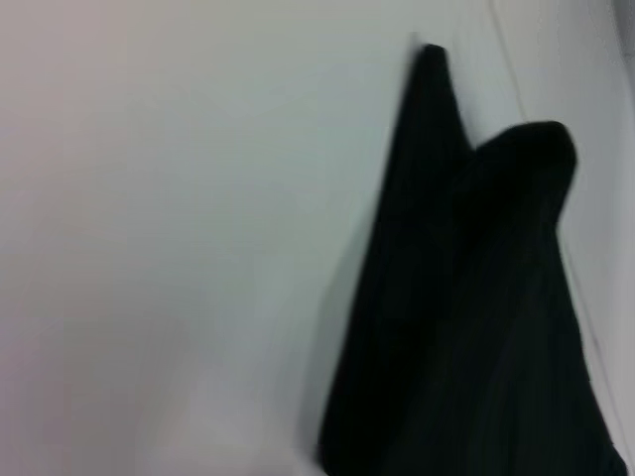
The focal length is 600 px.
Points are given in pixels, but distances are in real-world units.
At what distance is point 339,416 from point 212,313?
7.4 cm

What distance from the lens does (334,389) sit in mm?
213

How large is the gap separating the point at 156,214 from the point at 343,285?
0.292 ft

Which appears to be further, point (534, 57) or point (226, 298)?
point (534, 57)

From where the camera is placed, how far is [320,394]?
20.5 centimetres

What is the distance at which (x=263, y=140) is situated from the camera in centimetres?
18.2

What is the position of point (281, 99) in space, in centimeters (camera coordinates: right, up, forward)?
(-0.9, 4.5, 19.2)

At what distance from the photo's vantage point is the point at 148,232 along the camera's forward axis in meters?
0.148

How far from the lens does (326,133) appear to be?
0.700ft

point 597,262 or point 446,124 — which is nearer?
point 446,124

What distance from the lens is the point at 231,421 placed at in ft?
0.554

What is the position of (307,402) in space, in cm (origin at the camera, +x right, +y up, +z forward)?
(-0.1, -5.3, 19.8)

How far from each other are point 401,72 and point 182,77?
136 millimetres

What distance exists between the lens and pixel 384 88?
0.834 ft

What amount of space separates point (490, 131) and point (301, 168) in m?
0.213

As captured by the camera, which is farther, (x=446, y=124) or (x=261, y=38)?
(x=446, y=124)

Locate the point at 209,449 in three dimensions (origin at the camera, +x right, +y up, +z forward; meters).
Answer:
(-0.027, -0.055, 0.162)

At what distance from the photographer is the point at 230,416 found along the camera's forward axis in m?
0.168

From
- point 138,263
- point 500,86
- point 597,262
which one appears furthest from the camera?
point 597,262

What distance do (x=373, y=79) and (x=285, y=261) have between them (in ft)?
0.323

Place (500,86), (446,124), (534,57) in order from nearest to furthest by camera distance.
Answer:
(446,124)
(500,86)
(534,57)

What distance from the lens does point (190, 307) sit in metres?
0.158

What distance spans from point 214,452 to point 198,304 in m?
0.040
